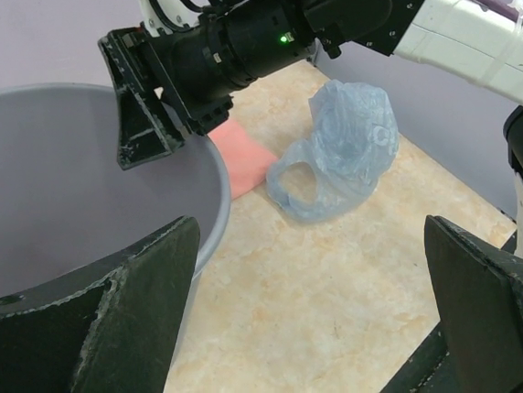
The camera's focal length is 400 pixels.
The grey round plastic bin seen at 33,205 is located 39.2 centimeters from the end effector's fingertips.
